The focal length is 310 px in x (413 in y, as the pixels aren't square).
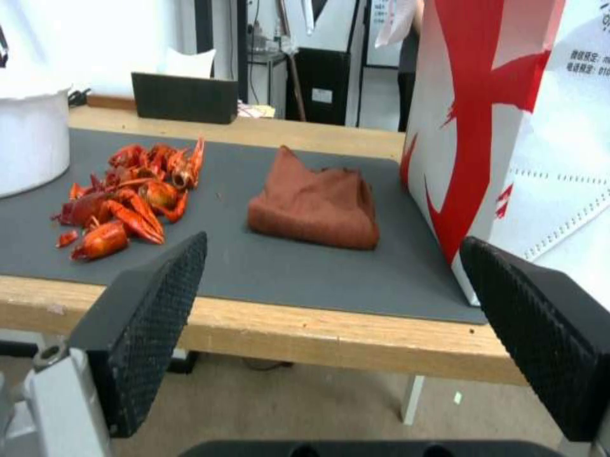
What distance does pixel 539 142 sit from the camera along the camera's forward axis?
240mm

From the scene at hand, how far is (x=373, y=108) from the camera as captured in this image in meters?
2.578

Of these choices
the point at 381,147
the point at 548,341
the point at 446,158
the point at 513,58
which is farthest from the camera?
the point at 381,147

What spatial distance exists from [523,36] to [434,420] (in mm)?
1079

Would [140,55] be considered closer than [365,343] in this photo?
No

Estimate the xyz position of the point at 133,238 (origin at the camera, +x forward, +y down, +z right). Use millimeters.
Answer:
(327, 7, -183)

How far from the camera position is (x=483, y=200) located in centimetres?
27.0

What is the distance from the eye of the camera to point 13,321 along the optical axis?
25.1cm

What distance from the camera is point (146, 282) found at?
0.087 metres

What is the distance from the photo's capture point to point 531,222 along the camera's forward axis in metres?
0.265

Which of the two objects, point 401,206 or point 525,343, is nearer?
point 525,343

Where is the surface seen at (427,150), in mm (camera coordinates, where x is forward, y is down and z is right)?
(366, -71, 145)

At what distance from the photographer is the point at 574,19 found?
0.208m

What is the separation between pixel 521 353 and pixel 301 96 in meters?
2.718

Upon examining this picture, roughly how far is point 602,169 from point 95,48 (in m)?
1.066

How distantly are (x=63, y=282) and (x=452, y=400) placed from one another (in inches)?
48.41

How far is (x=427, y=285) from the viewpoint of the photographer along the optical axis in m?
0.301

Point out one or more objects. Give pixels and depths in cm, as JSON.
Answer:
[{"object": "towel", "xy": [314, 206], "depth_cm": 37.5}, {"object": "shrimp", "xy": [128, 197], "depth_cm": 33.5}, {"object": "bag", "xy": [502, 127], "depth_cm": 24.8}]
